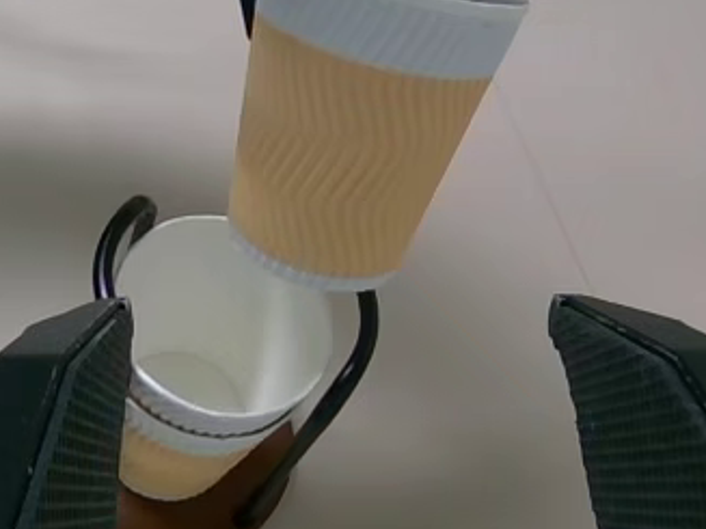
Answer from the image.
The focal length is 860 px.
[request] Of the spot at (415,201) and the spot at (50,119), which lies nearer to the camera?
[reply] That's the spot at (415,201).
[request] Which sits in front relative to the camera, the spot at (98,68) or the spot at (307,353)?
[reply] The spot at (307,353) is in front.
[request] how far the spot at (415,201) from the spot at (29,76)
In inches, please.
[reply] Close to 11 inches.
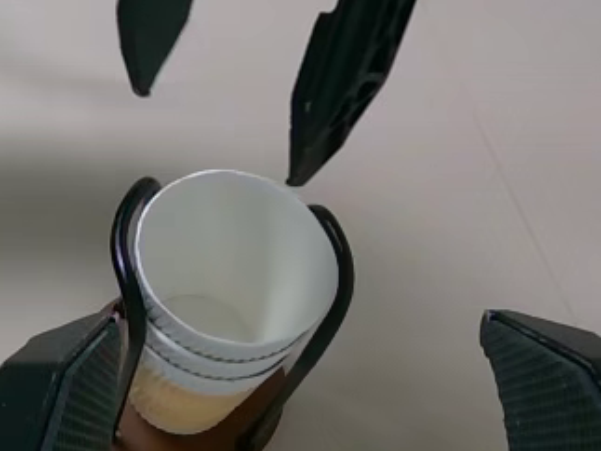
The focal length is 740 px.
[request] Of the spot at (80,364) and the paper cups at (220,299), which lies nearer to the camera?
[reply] That's the spot at (80,364).
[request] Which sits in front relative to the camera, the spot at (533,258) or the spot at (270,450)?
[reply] The spot at (270,450) is in front.
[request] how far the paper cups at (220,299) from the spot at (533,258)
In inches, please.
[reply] Close to 10 inches.
